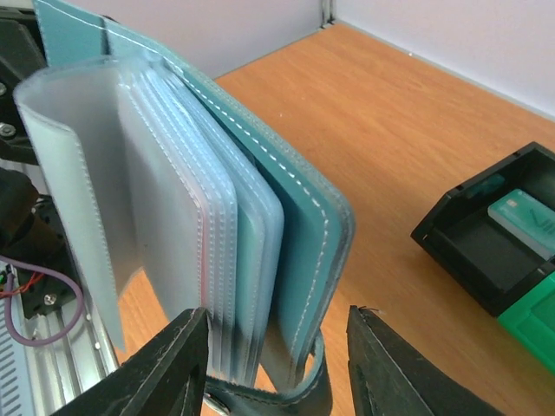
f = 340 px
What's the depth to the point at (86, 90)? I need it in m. 0.096 m
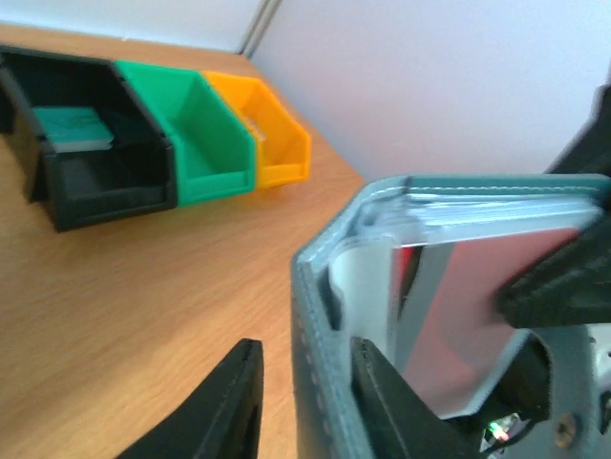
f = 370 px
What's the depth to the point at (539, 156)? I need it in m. 0.616 m
